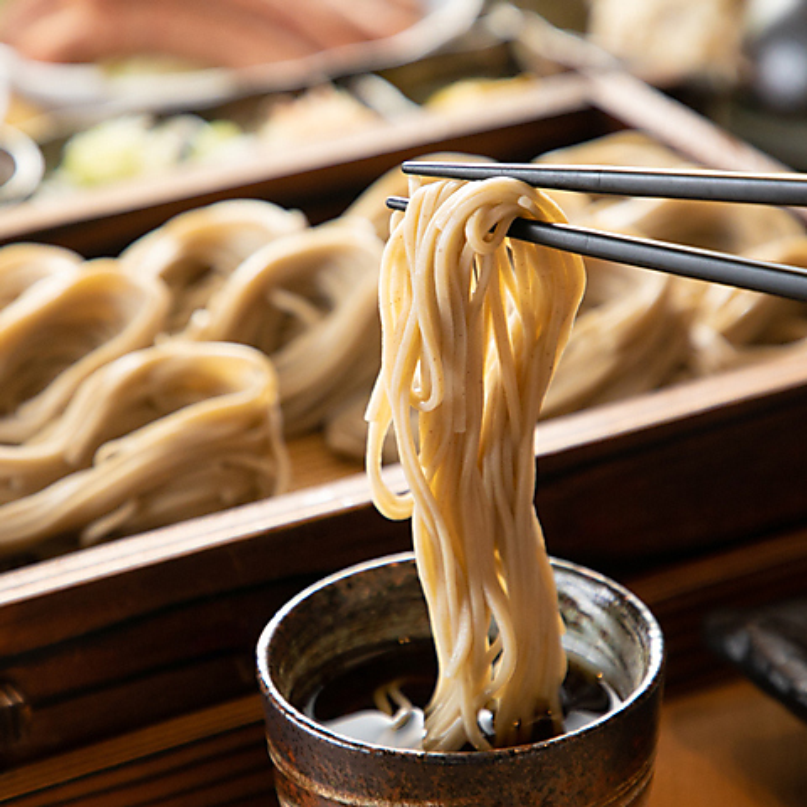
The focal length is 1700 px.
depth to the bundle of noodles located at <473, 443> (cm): 34.8
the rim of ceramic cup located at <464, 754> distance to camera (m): 0.326
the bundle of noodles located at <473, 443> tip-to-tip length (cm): 11.5
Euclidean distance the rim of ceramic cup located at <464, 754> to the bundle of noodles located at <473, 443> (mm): 63
